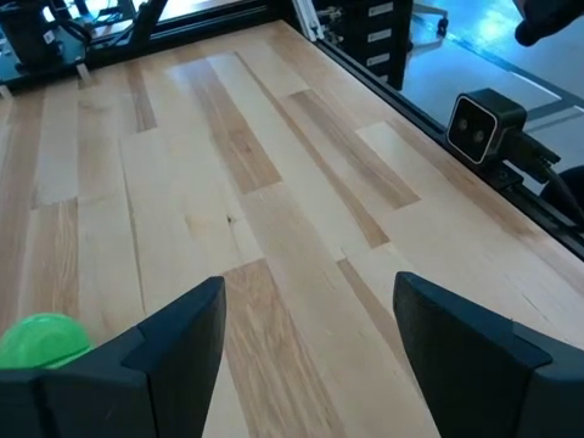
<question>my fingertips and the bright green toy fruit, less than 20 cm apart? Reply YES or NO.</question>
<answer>YES</answer>
